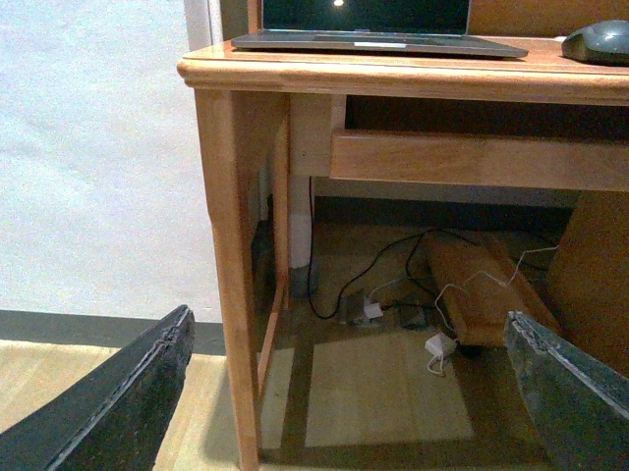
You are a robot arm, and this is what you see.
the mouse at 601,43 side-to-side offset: right by 265mm
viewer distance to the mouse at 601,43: 370mm
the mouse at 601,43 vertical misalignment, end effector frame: up by 47mm
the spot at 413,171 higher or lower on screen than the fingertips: higher
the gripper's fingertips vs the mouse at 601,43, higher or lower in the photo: lower
